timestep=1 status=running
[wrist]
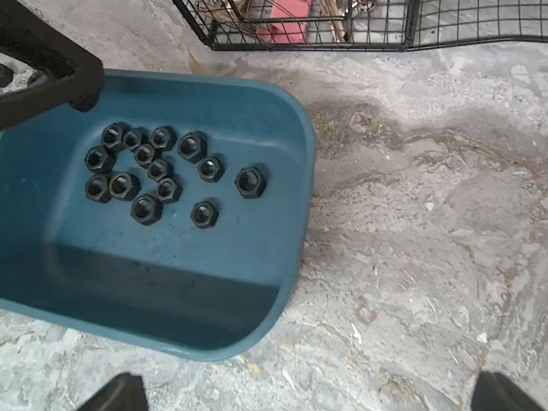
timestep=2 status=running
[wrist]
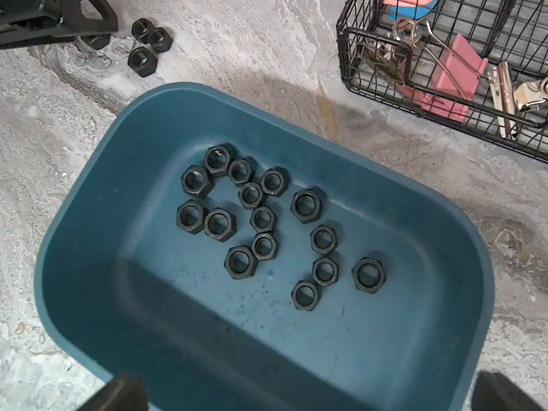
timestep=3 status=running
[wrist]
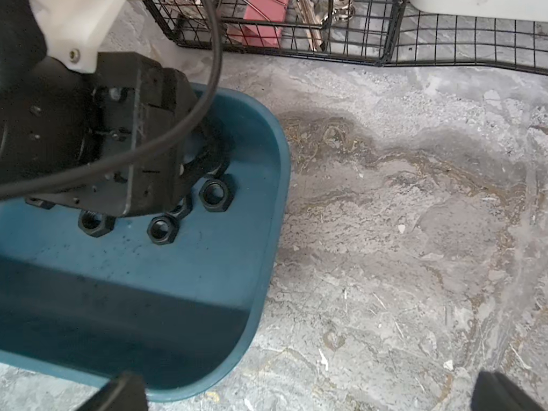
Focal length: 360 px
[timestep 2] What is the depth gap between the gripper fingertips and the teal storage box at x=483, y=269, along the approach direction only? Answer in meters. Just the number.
0.086
